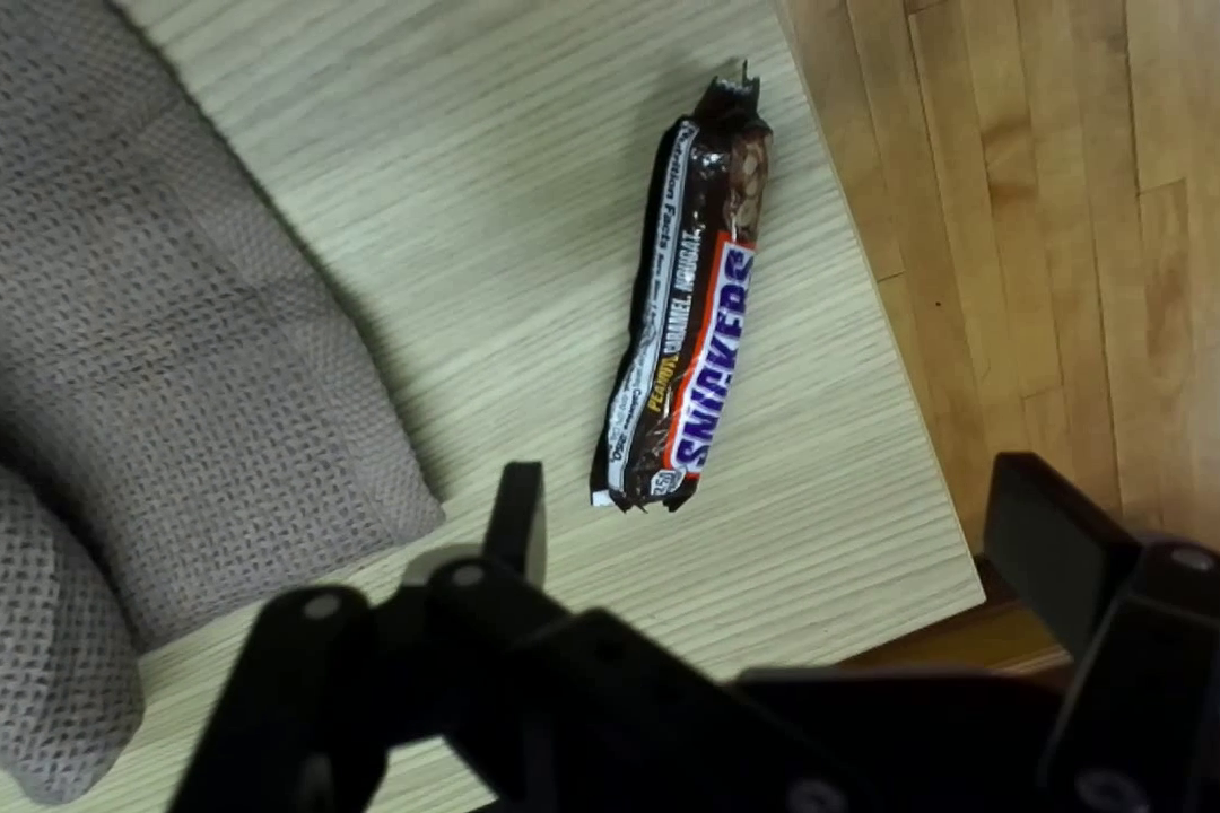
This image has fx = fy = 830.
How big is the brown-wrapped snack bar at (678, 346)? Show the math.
True size ≈ 12.6 cm
Edge pixels: (646, 503), (733, 81)
Apparent size = sqrt((733 - 646)^2 + (503 - 81)^2) = 431 px
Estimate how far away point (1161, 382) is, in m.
1.056
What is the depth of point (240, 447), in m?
0.260
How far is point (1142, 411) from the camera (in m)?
1.074
